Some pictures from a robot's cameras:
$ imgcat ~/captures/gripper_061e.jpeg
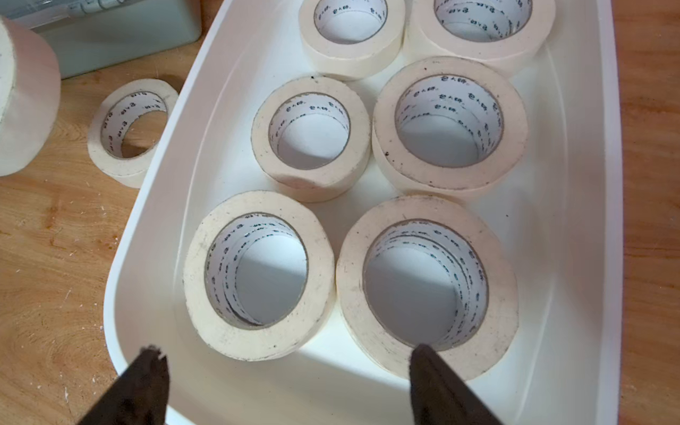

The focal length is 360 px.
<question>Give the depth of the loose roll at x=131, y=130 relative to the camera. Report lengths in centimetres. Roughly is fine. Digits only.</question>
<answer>40</answer>
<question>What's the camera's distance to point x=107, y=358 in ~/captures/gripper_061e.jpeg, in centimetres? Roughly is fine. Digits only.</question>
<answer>33</answer>
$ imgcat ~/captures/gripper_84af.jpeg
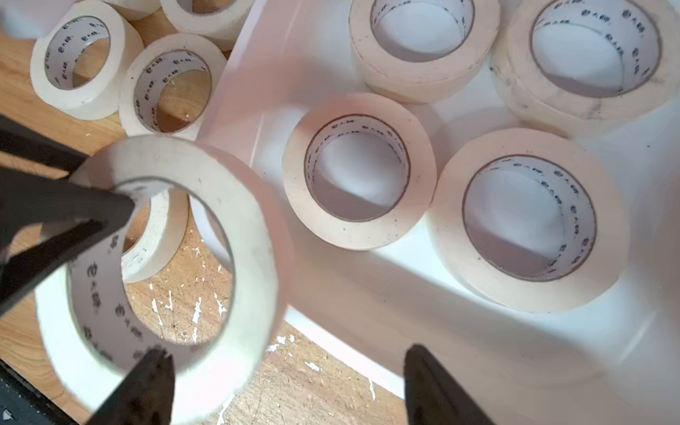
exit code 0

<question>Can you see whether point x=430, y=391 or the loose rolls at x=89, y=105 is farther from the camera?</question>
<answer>loose rolls at x=89, y=105</answer>
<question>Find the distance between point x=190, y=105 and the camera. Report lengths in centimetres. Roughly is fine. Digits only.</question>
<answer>29</answer>
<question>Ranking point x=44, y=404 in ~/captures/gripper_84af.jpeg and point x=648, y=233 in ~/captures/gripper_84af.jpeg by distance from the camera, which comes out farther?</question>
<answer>point x=44, y=404 in ~/captures/gripper_84af.jpeg</answer>
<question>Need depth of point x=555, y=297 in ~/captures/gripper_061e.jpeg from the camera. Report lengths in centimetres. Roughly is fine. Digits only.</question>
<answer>29</answer>
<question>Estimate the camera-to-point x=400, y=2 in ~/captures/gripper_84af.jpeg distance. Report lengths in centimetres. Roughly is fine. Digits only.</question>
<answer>26</answer>
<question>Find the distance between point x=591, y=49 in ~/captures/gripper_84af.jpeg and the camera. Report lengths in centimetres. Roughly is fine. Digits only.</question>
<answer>25</answer>
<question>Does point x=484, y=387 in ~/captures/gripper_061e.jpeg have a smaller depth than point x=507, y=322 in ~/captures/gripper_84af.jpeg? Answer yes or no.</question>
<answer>no</answer>
